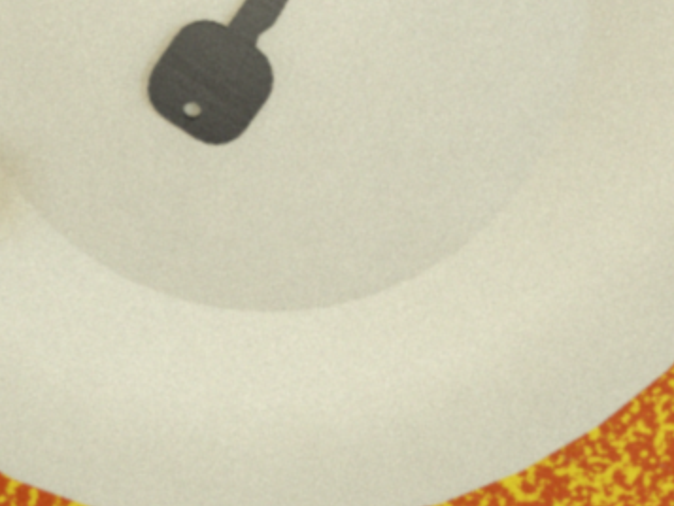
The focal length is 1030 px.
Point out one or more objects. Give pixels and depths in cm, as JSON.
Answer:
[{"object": "plate", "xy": [418, 142], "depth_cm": 24.6}, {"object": "key", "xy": [231, 51], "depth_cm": 23.1}]

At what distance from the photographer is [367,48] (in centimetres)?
23.6

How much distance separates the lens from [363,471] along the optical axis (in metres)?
0.266

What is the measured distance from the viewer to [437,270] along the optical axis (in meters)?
0.260

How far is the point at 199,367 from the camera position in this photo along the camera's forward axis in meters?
0.260

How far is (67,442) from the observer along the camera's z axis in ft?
0.837

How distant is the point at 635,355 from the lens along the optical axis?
0.257 m
